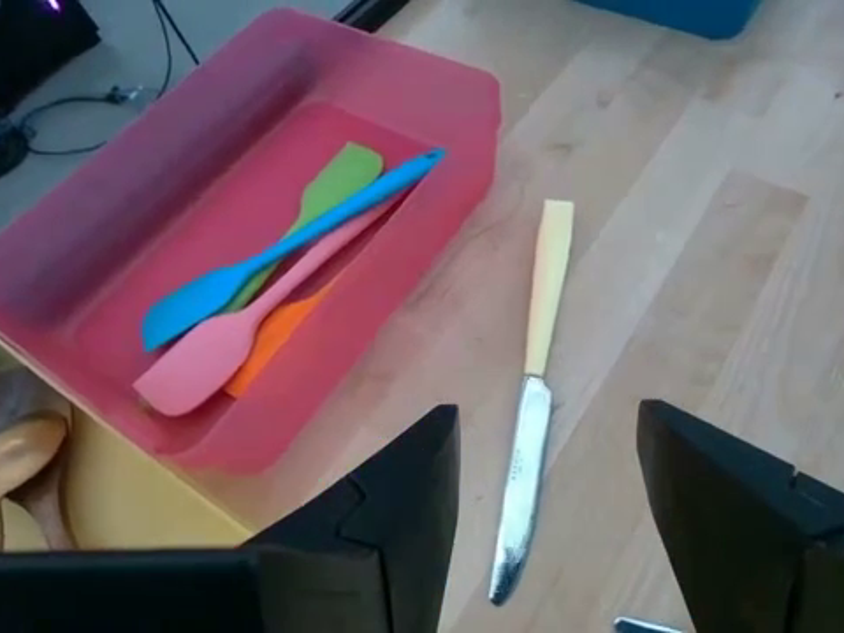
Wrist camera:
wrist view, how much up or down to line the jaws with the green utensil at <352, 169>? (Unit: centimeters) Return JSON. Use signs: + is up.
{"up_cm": 2.2}

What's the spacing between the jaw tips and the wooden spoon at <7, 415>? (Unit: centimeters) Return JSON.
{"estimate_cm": 32.8}

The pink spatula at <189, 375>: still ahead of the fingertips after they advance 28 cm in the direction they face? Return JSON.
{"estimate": false}

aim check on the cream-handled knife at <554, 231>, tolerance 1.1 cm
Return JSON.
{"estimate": false}

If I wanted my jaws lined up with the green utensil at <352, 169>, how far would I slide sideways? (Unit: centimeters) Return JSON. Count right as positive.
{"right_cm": -10.3}

